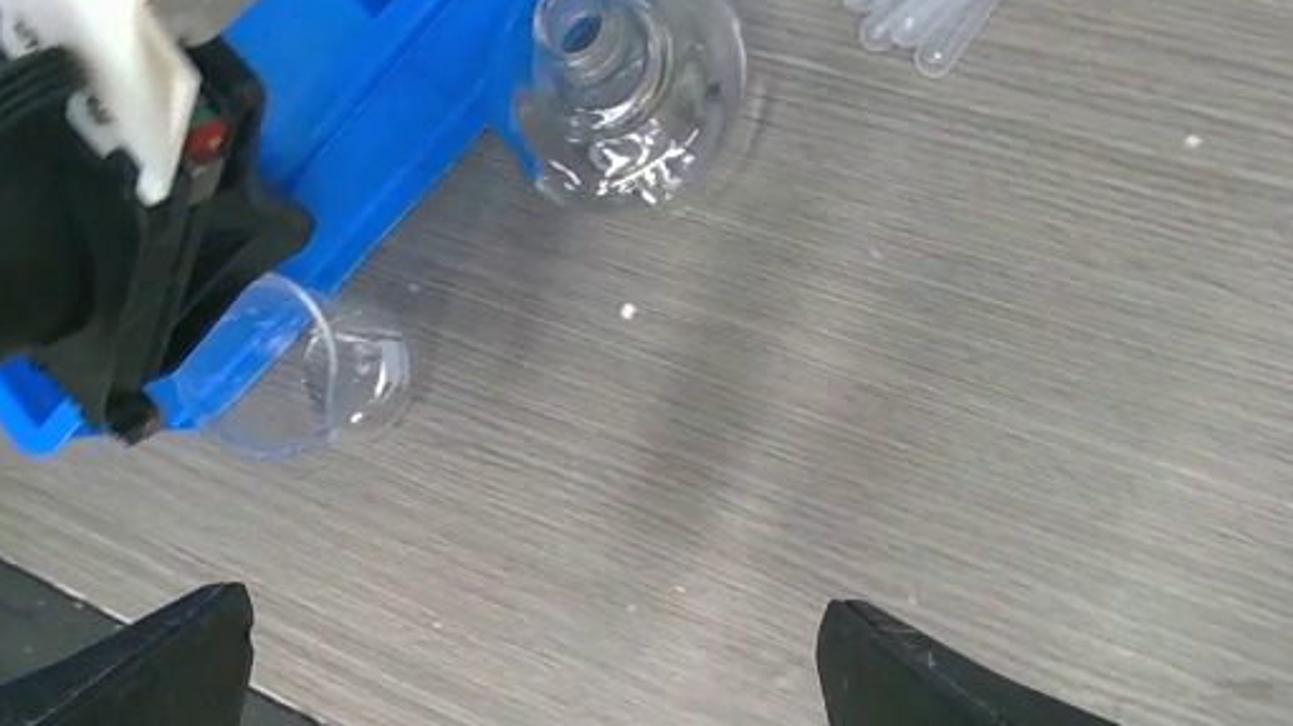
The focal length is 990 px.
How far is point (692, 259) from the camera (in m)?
0.33
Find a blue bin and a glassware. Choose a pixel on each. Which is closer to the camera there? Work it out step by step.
Blue bin: pixel (373, 41), depth ≈ 26.7 cm
Glassware: pixel (626, 110), depth ≈ 30.6 cm
Comparison: 26.7 < 30.6
Answer: blue bin
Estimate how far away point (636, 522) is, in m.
0.35
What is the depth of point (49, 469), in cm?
42.1
